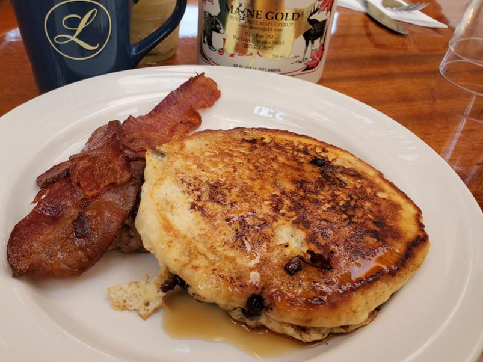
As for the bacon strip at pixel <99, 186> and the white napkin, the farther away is the white napkin.
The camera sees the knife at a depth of 0.579 meters.
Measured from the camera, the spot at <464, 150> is 0.403 meters away.
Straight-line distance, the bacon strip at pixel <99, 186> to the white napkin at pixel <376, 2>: 0.420 meters.
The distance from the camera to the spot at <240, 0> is 0.403 meters.
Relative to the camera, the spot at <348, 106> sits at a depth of 0.396 meters.
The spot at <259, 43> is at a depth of 0.418 meters.
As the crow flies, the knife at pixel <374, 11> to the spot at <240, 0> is 0.235 meters.
